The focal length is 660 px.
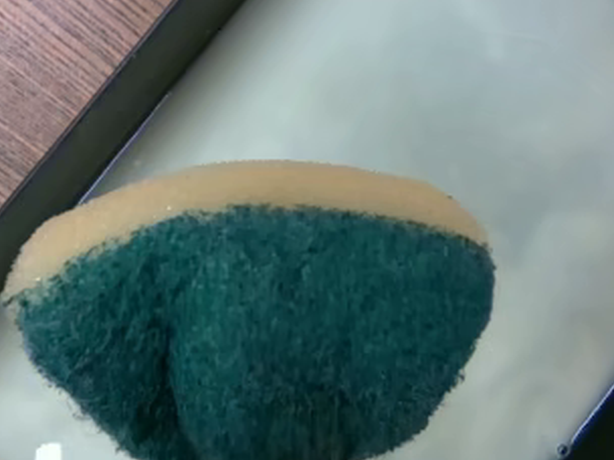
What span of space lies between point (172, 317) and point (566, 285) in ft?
0.569

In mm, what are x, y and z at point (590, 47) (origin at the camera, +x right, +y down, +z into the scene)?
(90, -58, 214)

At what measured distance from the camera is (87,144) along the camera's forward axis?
6.36 inches

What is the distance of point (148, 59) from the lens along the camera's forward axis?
0.158 m

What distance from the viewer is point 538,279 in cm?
21.3

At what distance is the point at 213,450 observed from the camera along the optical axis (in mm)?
74

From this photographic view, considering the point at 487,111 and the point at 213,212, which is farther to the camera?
the point at 487,111

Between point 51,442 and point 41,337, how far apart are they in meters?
0.134

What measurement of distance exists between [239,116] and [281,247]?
12.6cm

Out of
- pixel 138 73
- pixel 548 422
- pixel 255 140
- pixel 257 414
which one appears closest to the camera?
pixel 257 414

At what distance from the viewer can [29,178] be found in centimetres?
14.4

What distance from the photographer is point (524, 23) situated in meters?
0.209

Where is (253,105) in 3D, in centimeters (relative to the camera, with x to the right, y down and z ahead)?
(-1.6, -3.6, 19.4)

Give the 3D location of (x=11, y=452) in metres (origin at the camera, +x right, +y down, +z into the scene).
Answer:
(-0.086, 0.065, 0.183)

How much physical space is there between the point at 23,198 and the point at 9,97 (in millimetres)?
51

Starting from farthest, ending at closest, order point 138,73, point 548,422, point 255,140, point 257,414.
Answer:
point 548,422 → point 255,140 → point 138,73 → point 257,414

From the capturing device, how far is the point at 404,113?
0.666ft

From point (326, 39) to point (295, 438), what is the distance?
0.483 ft

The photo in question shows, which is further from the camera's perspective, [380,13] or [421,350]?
[380,13]

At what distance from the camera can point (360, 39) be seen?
0.200 m

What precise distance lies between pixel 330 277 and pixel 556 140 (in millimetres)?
162

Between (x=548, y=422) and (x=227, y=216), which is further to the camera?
(x=548, y=422)

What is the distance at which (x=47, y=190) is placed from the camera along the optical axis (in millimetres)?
158
